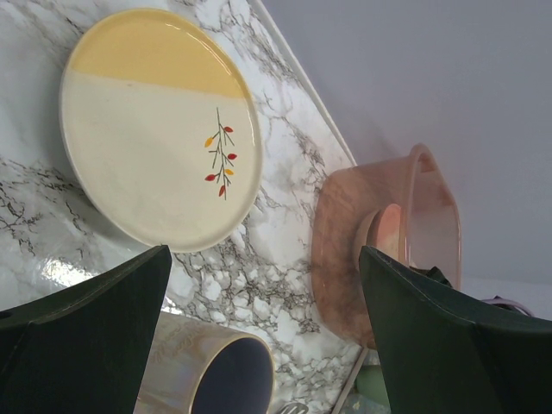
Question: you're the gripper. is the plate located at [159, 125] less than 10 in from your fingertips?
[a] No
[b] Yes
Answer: b

